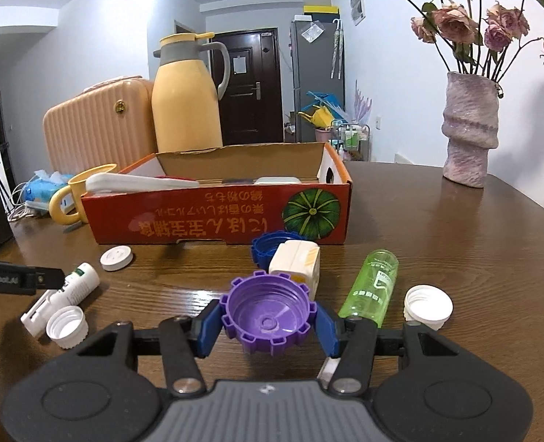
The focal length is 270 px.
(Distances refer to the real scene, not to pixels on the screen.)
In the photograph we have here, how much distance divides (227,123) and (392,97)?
3.492 meters

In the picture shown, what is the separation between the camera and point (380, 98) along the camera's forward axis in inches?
62.92

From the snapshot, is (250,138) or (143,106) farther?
(250,138)

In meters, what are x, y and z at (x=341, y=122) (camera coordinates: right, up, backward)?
(0.586, 0.845, -2.162)

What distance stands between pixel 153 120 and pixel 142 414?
0.571 meters

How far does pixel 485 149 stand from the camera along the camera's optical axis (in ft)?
1.372

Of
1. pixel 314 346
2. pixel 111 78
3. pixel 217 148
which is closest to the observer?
pixel 314 346

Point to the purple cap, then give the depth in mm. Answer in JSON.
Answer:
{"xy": [268, 313], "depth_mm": 135}

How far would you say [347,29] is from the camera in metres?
2.140

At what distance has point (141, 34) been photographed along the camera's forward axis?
6.682 feet

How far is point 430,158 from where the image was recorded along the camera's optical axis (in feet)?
3.380

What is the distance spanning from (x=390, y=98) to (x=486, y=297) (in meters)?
1.566

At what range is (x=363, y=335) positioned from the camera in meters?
0.081

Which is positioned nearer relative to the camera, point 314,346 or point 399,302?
point 314,346

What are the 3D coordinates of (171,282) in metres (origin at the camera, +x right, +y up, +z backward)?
(-0.096, -0.057, -0.241)

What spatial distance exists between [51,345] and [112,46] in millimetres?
3113

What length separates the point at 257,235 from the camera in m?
0.288

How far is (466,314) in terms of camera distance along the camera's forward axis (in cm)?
17.7
